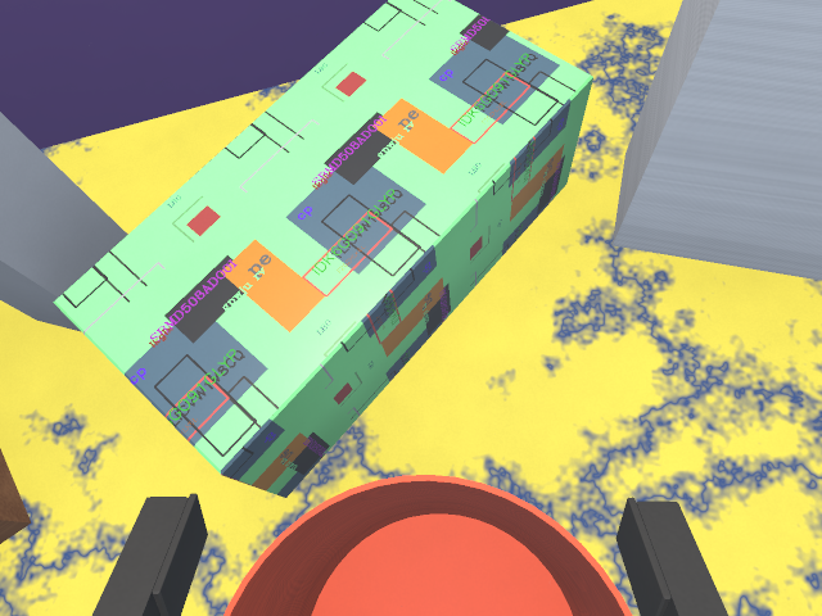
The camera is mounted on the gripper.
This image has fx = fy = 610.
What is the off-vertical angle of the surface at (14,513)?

0°

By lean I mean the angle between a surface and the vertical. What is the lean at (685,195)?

0°

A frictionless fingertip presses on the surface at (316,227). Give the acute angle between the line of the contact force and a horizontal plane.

90°

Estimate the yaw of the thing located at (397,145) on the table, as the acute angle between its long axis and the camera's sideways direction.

49°

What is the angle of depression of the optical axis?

67°

